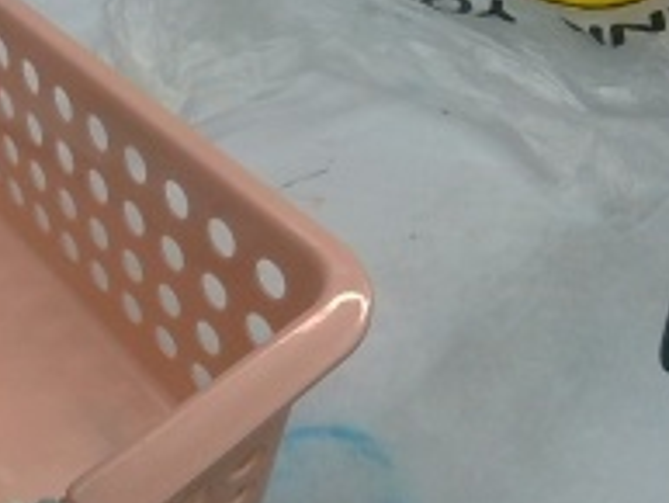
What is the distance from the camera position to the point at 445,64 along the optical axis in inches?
14.07

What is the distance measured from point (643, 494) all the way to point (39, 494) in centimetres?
16.0

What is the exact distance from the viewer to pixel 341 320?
12.6cm

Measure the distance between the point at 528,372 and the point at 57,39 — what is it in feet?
0.539

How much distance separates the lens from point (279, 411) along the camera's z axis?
4.46 inches

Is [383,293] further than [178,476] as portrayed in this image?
Yes

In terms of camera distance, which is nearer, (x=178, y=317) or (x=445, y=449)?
(x=178, y=317)

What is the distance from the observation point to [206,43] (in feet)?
1.123

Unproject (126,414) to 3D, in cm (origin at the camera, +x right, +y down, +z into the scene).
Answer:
(-5.6, 4.4, 19.7)

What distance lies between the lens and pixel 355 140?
307 mm

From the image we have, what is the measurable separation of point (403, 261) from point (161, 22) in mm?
177

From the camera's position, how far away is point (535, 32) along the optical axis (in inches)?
15.42

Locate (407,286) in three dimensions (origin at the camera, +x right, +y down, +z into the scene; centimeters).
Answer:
(2.3, 1.2, 25.4)

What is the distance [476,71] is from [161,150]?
0.231m

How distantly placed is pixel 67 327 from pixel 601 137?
0.237 metres

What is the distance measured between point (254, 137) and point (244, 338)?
150 mm

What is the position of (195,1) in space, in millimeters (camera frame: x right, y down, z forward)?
(-69, -122, 367)

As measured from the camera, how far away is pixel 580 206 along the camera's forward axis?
29.8 cm

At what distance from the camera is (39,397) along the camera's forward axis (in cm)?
19.6

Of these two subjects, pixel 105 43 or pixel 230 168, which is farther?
pixel 105 43

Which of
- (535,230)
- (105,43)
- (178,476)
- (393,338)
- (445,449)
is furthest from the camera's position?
(105,43)

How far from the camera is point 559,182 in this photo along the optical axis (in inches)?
12.11

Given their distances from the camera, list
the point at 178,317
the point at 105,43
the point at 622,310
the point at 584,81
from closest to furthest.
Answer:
the point at 178,317, the point at 622,310, the point at 105,43, the point at 584,81
